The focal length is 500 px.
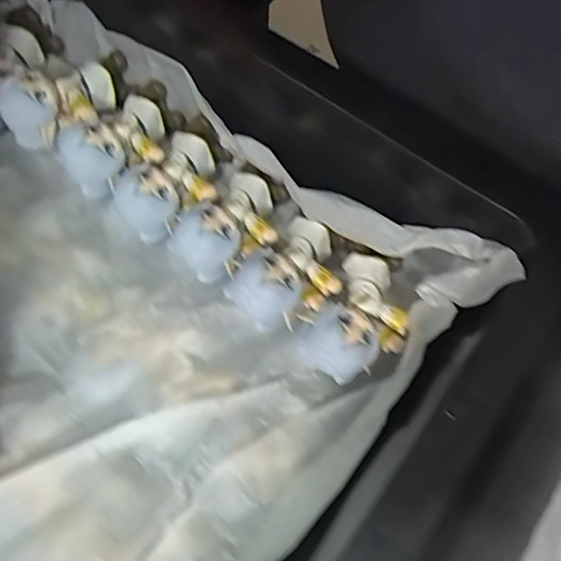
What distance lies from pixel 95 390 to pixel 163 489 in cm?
4.7

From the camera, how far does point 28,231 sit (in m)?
0.228

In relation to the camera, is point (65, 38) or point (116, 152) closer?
point (116, 152)

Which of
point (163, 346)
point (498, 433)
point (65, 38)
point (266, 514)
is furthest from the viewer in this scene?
point (65, 38)

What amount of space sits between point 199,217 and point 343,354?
0.080 meters

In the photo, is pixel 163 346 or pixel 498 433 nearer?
pixel 498 433

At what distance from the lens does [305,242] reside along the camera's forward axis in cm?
21.2

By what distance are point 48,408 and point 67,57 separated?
18.7 centimetres

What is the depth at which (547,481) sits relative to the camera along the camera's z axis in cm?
13.9

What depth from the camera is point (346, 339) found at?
0.189 m

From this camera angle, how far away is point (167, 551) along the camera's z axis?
18.4 centimetres

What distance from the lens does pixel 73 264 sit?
8.93 inches

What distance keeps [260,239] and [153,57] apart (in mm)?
103

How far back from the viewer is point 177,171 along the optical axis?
0.224 meters

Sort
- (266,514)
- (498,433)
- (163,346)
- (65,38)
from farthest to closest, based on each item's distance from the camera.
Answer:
(65,38) > (163,346) > (266,514) > (498,433)

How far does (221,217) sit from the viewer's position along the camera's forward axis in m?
0.208

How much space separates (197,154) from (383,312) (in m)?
0.112

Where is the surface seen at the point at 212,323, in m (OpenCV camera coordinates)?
(-0.029, 0.018, 0.215)

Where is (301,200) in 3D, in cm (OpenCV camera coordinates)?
(0.9, -3.4, 21.5)

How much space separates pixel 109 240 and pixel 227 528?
0.133 metres

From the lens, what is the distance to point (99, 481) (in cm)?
19.3

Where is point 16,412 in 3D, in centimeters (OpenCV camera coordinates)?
(-10.2, 5.1, 19.7)
